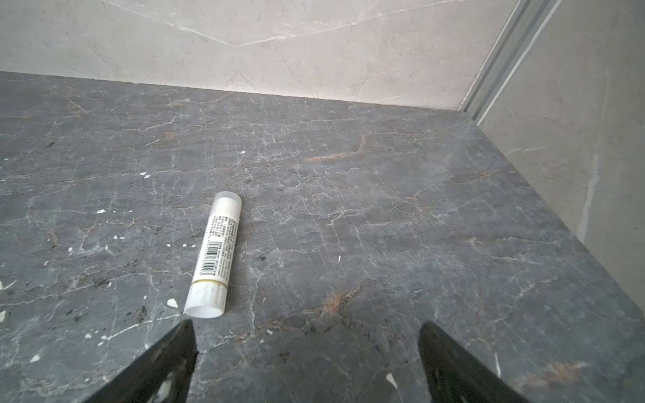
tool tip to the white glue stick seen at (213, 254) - 10.4 cm
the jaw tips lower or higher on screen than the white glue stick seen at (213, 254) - lower
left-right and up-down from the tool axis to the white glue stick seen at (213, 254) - 6.9 cm to the left, 2.3 cm down
